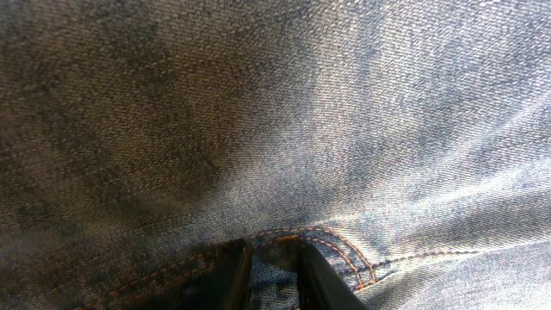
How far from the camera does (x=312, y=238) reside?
88mm

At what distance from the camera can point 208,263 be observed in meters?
0.090

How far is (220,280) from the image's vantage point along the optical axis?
0.067 meters

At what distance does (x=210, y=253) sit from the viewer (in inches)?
3.49

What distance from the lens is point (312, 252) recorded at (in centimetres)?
8.4

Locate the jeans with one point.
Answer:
(344, 130)

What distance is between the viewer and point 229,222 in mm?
85

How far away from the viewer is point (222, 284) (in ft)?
0.214
